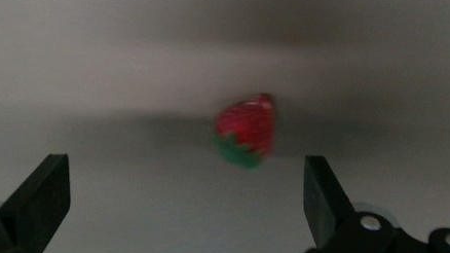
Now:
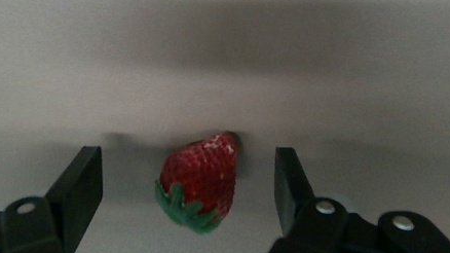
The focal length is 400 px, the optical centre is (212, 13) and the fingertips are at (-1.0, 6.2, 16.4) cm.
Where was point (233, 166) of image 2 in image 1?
[271, 118]
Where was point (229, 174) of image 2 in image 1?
[268, 124]
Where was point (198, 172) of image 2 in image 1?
[243, 123]
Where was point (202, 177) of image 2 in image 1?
[247, 127]
